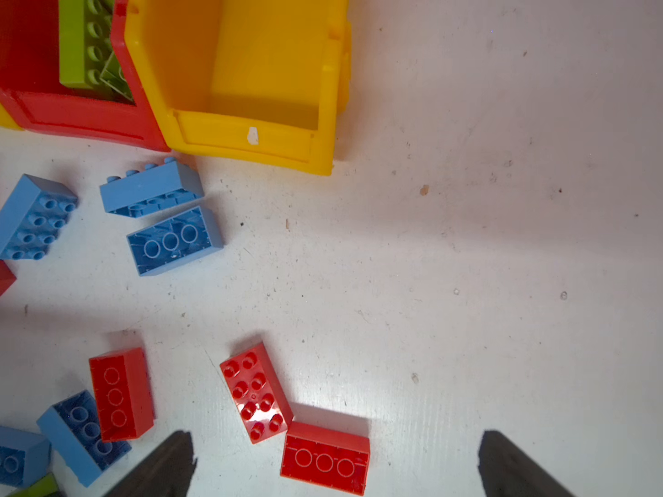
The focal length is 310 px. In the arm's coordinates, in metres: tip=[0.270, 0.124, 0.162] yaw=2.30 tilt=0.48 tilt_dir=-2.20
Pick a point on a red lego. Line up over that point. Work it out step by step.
Red lego: pixel (119, 370)
Spot straight below the gripper: (350, 339)
Offset right in the picture: about -0.182 m
Offset up in the picture: about -0.022 m
Picture right, in the arm's axes = (cos(yaw), sin(yaw)) = (cos(2.30), sin(2.30)) = (-0.666, 0.746)
Picture up, in the arm's axes = (-sin(yaw), cos(yaw)) = (-0.746, -0.666)
Move = offset right * picture right + offset up * picture up = -0.182 * (-0.666, 0.746) + (-0.022) * (-0.746, -0.666) = (0.138, -0.121) m
Target = tip + move = (0.270, 0.124) + (0.138, -0.121) = (0.408, 0.003) m
Length of the move = sqrt(0.138^2 + (-0.121)^2) = 0.184 m
Lined up to begin with (within 0.02 m)? 0.184 >= 0.02, so no
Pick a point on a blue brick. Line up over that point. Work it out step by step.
Blue brick: pixel (30, 220)
Spot straight below the gripper: (350, 339)
Offset right in the picture: about -0.246 m
Offset up in the picture: about 0.090 m
Picture right, in the arm's axes = (cos(yaw), sin(yaw)) = (cos(2.30), sin(2.30)) = (-0.666, 0.746)
Picture up, in the arm's axes = (-sin(yaw), cos(yaw)) = (-0.746, -0.666)
Move = offset right * picture right + offset up * picture up = -0.246 * (-0.666, 0.746) + 0.090 * (-0.746, -0.666) = (0.097, -0.243) m
Target = tip + move = (0.270, 0.124) + (0.097, -0.243) = (0.367, -0.119) m
Length of the move = sqrt(0.097^2 + (-0.243)^2) = 0.262 m
Lined up to begin with (within 0.02 m)? 0.262 >= 0.02, so no
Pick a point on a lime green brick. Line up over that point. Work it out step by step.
Lime green brick: pixel (45, 486)
Spot straight below the gripper: (350, 339)
Offset right in the picture: about -0.264 m
Offset up in the picture: about -0.123 m
Picture right, in the arm's axes = (cos(yaw), sin(yaw)) = (cos(2.30), sin(2.30)) = (-0.666, 0.746)
Picture up, in the arm's axes = (-sin(yaw), cos(yaw)) = (-0.746, -0.666)
Move = offset right * picture right + offset up * picture up = -0.264 * (-0.666, 0.746) + (-0.123) * (-0.746, -0.666) = (0.268, -0.115) m
Target = tip + move = (0.270, 0.124) + (0.268, -0.115) = (0.538, 0.009) m
Length of the move = sqrt(0.268^2 + (-0.115)^2) = 0.292 m
Lined up to begin with (within 0.02 m)? 0.292 >= 0.02, so no
